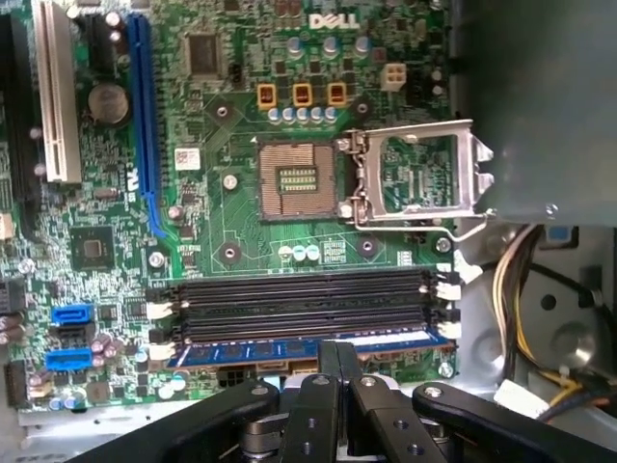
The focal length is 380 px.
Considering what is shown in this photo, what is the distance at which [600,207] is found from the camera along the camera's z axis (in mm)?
124

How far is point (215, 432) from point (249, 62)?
0.578 feet

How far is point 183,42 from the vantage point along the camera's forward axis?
196mm

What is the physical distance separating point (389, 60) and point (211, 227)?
0.131m

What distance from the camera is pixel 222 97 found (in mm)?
200

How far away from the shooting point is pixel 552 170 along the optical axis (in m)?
0.145

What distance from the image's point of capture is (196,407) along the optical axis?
0.321 ft

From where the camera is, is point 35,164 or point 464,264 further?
point 464,264

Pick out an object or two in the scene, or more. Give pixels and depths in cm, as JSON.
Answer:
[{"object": "ram", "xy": [308, 347], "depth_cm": 19.5}, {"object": "green motherboard", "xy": [240, 240], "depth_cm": 20.5}, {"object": "square chip socket", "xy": [300, 178], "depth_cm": 20.4}]

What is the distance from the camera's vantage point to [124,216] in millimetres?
200

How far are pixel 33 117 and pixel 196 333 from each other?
0.443 feet

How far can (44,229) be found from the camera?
0.197 meters

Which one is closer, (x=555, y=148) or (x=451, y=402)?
(x=451, y=402)

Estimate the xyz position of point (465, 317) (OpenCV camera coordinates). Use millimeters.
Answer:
(93, 49, 227)

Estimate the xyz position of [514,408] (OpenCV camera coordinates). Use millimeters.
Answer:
(106, 89, 195)

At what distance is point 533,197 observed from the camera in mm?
157

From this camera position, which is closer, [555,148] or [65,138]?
[555,148]
